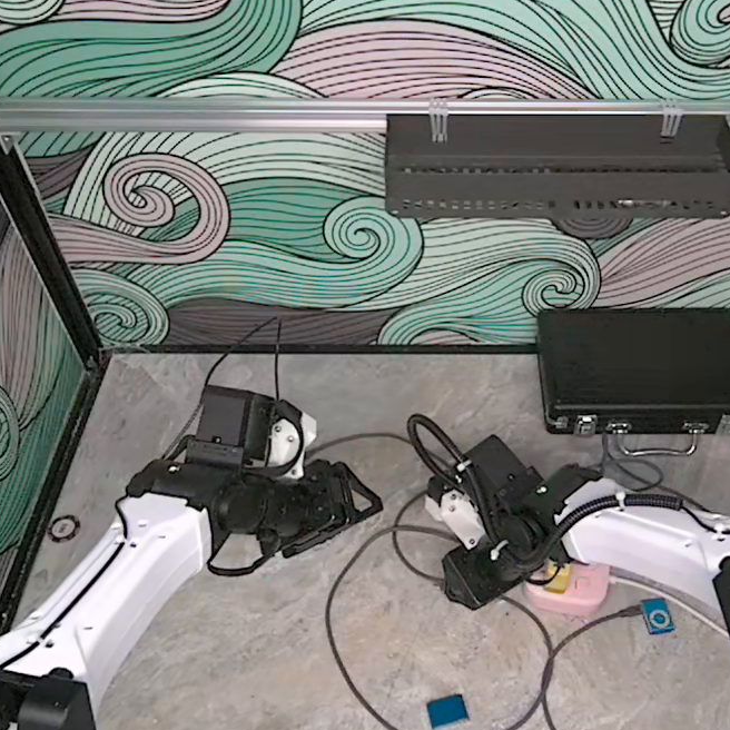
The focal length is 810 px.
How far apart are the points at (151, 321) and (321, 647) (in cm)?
60.8
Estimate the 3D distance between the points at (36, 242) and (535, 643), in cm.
84.1
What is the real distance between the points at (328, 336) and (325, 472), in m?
0.52
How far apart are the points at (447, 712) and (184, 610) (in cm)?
33.7
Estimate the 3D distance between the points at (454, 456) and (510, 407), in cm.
39.9
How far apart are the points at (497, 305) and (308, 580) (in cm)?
50.3
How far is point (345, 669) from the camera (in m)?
0.92
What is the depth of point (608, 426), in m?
1.11
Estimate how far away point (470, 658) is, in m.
0.92
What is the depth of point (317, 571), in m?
1.00
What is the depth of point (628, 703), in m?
0.89
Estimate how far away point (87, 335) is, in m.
1.23
